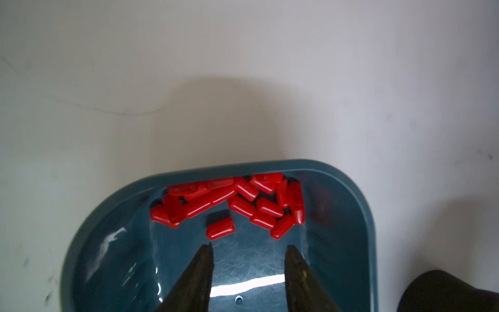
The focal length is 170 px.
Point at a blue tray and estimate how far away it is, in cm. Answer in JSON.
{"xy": [129, 257], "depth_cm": 11.7}
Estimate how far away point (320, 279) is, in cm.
15.5
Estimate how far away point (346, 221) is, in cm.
12.0
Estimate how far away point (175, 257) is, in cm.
14.6
